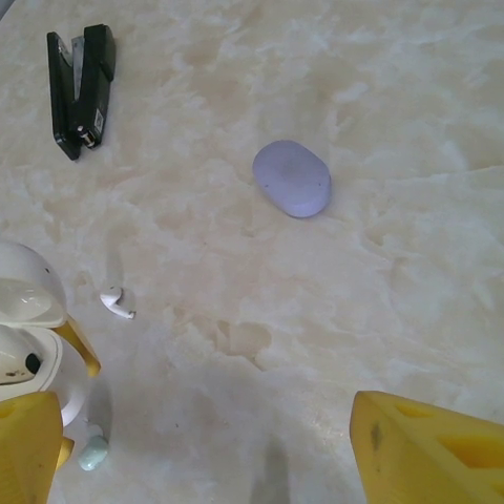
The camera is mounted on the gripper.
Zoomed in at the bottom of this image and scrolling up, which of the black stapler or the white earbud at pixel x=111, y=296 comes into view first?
the white earbud

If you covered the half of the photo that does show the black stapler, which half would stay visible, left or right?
right

